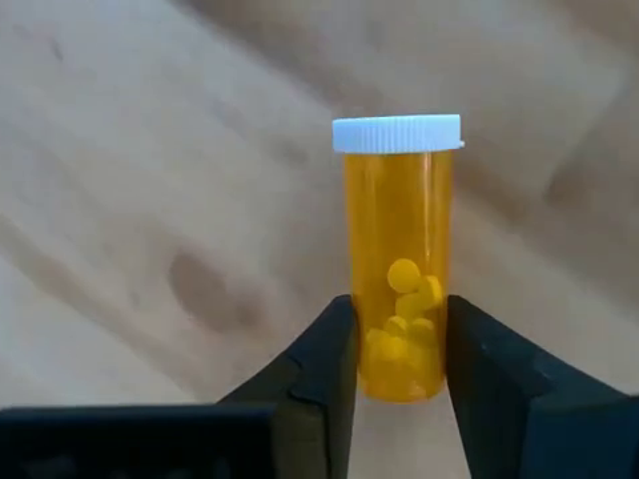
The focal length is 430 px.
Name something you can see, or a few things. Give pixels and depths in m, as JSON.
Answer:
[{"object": "orange pill bottle", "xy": [400, 268], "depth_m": 0.090}]

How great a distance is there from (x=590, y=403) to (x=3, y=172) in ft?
0.572

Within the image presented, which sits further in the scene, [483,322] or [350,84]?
[350,84]

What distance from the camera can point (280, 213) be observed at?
4.82 inches

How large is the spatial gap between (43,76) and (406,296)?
12.9 cm

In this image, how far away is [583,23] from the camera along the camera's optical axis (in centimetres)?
9.2

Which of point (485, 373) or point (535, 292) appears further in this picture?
point (535, 292)

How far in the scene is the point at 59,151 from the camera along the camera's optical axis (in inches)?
5.60

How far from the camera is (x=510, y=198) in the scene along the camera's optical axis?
103 millimetres

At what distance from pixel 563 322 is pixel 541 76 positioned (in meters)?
0.061

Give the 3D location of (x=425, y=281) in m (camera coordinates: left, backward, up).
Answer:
(-0.023, -0.090, -0.009)

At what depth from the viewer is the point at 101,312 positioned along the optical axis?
14.7 centimetres

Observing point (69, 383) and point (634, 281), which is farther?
point (69, 383)

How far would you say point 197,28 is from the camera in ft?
0.399

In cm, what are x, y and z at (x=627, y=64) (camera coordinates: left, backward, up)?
(-7.0, -9.1, 4.0)

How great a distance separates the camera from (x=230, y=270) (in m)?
0.130

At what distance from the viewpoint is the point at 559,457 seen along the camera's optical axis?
0.051 meters
